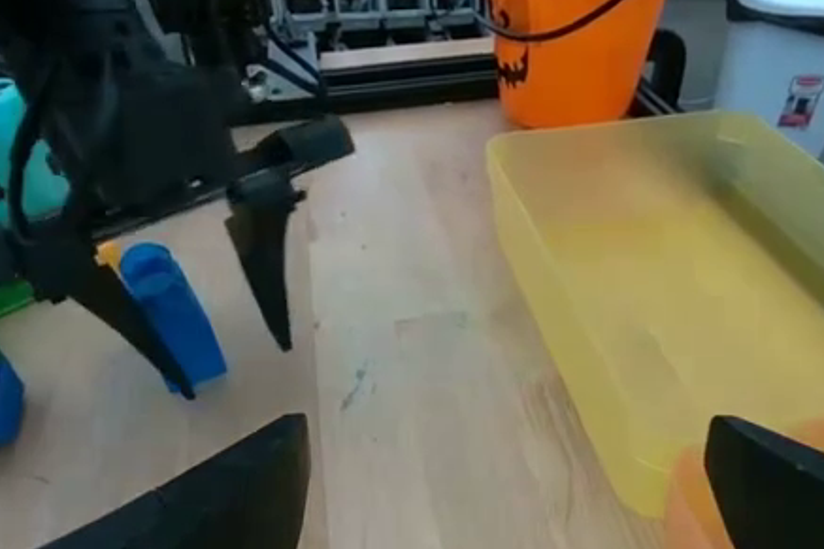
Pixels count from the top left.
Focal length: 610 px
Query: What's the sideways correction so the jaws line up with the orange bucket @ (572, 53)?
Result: 7.6 centimeters to the right.
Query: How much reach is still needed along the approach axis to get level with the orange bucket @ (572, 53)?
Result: About 40.9 centimeters.
